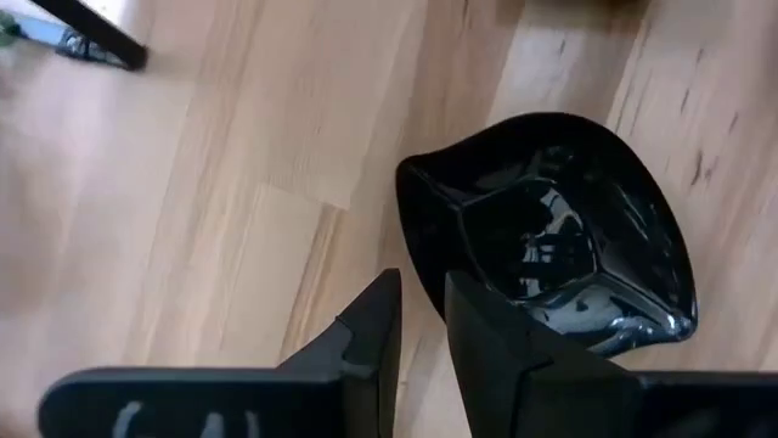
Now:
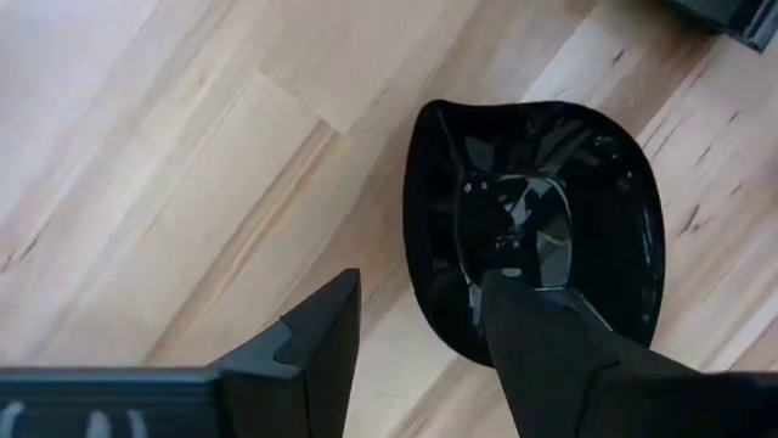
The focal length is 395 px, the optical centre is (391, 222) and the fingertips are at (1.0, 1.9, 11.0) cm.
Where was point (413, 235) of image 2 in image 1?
[431, 280]
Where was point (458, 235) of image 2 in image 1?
[477, 261]
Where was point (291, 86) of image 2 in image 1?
[291, 186]
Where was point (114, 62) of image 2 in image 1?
[156, 221]
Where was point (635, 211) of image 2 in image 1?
[610, 195]
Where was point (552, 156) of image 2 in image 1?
[526, 168]
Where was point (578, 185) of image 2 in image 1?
[563, 181]
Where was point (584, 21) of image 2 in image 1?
[517, 29]
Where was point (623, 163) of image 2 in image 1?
[582, 157]
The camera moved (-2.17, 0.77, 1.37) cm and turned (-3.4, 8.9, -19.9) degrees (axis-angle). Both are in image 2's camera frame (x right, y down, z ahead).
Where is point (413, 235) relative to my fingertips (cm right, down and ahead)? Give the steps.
Same point in image 1: (431, 280)
Lens distortion: small
Corrected for the turn = (431, 280) rotated by (3.4, -8.9, 19.9) degrees = (353, 256)
Parallax in x = 353 - 413 = -60 px
Pixels from centre = 353 - 391 = -38 px
Depth = (focal length * move right - pixels from centre * move ahead) / parallax = (395 * (-2.17) - (-38) * 1.37) / (-60) = (-857.15 - (-52.06)) / (-60) = -805.09 / (-60) = 13.4 cm
Right of the camera = (x - centre x) * depth / focal length = (413 - 391) * 13.4 / 395 = 0.7 cm
Down from the camera = (y - centre y) * depth / focal length = (235 - 222) * 13.4 / 395 = 0.4 cm
From the fingertips = (right, down, depth) - fingertips = (0.7, 0.4, 13.4) - (1.0, 1.9, 11.0) = (-0.3, -1.5, 2.4) cm
Between the fingers? no
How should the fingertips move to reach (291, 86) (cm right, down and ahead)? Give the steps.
Same point in image 1: (291, 186)
Lens distortion: small
Corrected for the turn = (291, 186) rotated by (3.4, -8.9, 19.9) degrees = (246, 115)
Parallax in x = 246 - 291 = -45 px
Pixels from centre = 246 - 391 = -145 px
Depth = (focal length * move right - pixels from centre * move ahead) / parallax = (395 * (-2.17) - (-145) * 1.37) / (-45) = (-857.15 - (-198.65)) / (-45) = -658.5 / (-45) = 14.6 cm
Right of the camera = (x - centre x) * depth / focal length = (291 - 391) * 14.6 / 395 = -3.7 cm
Down from the camera = (y - centre y) * depth / focal length = (86 - 222) * 14.6 / 395 = -5.0 cm
From the fingertips = (right, down, depth) - fingertips = (-3.7, -5.0, 14.6) - (1.0, 1.9, 11.0) = (-4.7, -6.9, 3.6) cm
Between the fingers? no
